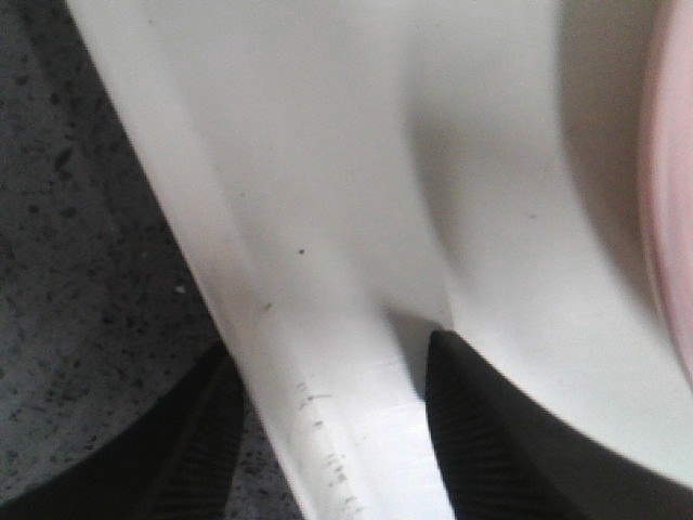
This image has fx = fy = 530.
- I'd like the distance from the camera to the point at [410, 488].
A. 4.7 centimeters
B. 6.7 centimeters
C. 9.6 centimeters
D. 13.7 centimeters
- D. 13.7 centimeters
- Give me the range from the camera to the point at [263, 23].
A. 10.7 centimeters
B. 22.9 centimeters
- A. 10.7 centimeters
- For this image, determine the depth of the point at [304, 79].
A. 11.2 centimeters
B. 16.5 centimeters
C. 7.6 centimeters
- A. 11.2 centimeters
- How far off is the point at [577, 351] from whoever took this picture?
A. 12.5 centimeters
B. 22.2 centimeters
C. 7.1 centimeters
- A. 12.5 centimeters
